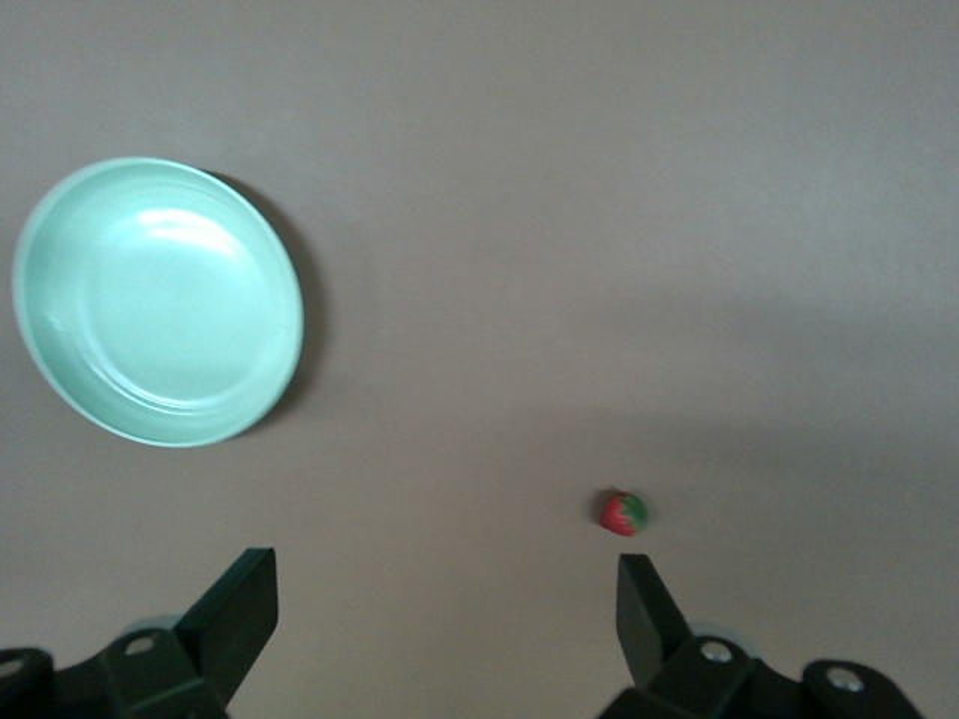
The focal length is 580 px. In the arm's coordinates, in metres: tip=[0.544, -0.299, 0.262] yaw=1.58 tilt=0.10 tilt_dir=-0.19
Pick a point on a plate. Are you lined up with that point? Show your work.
Plate: pixel (158, 303)
Spot straight below the gripper: (477, 381)
Offset right in the picture: about -0.230 m
Offset up in the picture: about 0.064 m
Picture right, in the arm's axes = (cos(yaw), sin(yaw)) = (cos(1.58), sin(1.58)) = (-0.009, 1.000)
Picture up, in the arm's axes = (-sin(yaw), cos(yaw)) = (-1.000, -0.009)
Move = offset right * picture right + offset up * picture up = -0.230 * (-0.009, 1.000) + 0.064 * (-1.000, -0.009) = (-0.062, -0.231) m
Target = tip + move = (0.544, -0.299) + (-0.062, -0.231) = (0.482, -0.530) m
Distance to move = sqrt((-0.062)^2 + (-0.231)^2) = 0.239 m
Lined up (within 0.02 m)? 0.239 >= 0.02, so no
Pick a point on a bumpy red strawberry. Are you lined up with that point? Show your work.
Bumpy red strawberry: pixel (624, 517)
Spot straight below the gripper: (477, 381)
Offset right in the picture: about 0.104 m
Offset up in the picture: about -0.097 m
Picture right, in the arm's axes = (cos(yaw), sin(yaw)) = (cos(1.58), sin(1.58)) = (-0.009, 1.000)
Picture up, in the arm's axes = (-sin(yaw), cos(yaw)) = (-1.000, -0.009)
Move = offset right * picture right + offset up * picture up = 0.104 * (-0.009, 1.000) + (-0.097) * (-1.000, -0.009) = (0.096, 0.105) m
Target = tip + move = (0.544, -0.299) + (0.096, 0.105) = (0.640, -0.194) m
Distance to move = sqrt(0.096^2 + 0.105^2) = 0.142 m
Lined up (within 0.02 m)? 0.142 >= 0.02, so no
